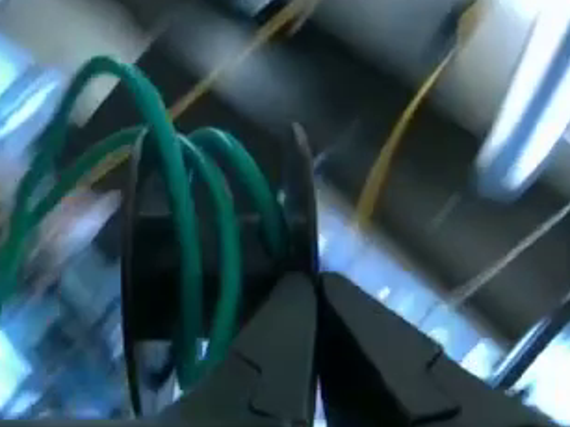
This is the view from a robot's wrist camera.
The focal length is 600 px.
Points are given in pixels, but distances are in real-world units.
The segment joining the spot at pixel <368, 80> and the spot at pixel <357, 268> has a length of 115 cm.
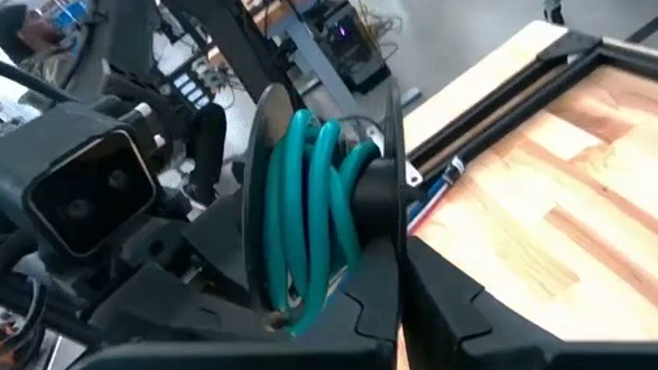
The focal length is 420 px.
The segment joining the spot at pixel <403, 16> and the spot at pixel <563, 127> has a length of 292 cm.
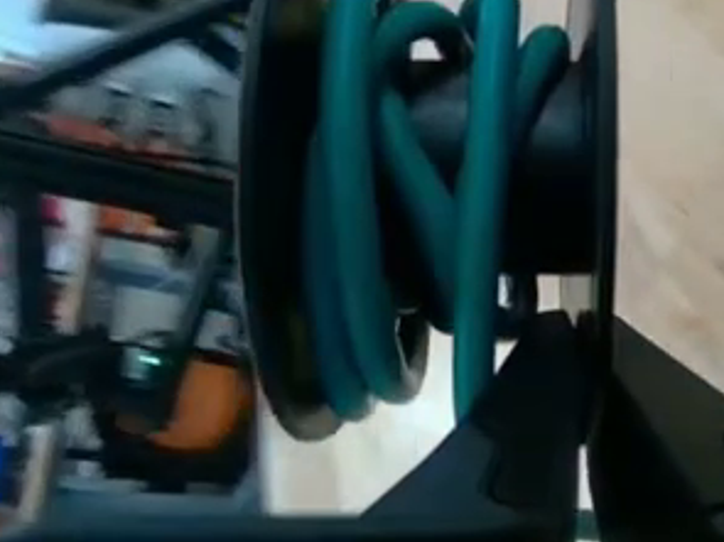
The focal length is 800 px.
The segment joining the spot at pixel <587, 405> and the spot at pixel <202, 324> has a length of 75 cm.
